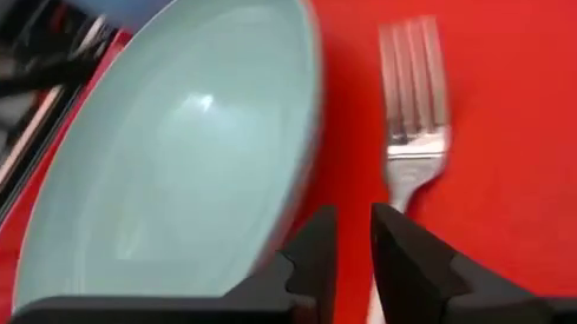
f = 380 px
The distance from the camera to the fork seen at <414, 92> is 15.3 centimetres.
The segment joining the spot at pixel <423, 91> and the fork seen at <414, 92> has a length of 0.3 centimetres.
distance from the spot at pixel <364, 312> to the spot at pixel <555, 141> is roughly 8.7 centimetres
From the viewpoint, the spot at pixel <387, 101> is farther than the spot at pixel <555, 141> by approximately 4.1 centimetres.
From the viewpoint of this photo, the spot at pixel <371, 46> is 18.4 centimetres away.
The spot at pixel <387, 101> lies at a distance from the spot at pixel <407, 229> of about 8.5 centimetres.
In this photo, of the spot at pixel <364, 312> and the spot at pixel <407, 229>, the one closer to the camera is the spot at pixel <407, 229>.
